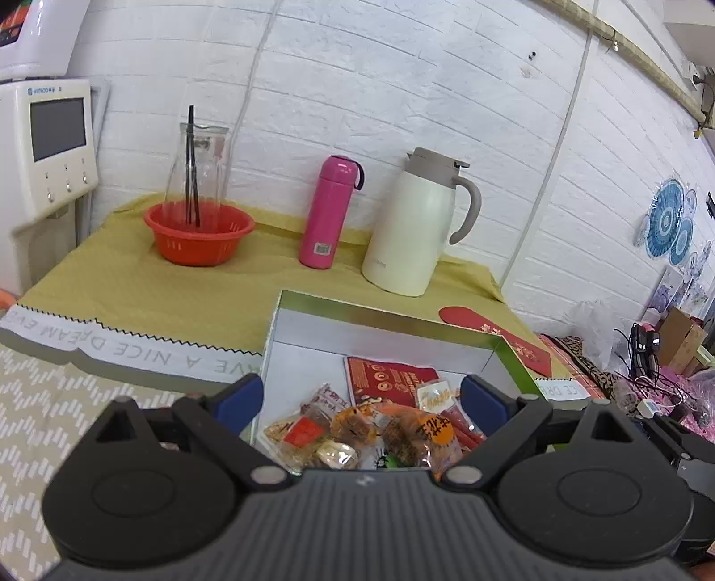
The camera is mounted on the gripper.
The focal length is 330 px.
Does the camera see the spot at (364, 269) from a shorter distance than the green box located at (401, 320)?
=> no
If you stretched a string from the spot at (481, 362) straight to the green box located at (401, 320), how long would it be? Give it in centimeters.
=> 13.6 centimeters
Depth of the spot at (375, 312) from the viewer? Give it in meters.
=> 0.361 meters
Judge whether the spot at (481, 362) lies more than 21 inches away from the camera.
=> no
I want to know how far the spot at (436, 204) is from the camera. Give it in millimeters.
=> 542 millimeters
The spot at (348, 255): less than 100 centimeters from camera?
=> yes
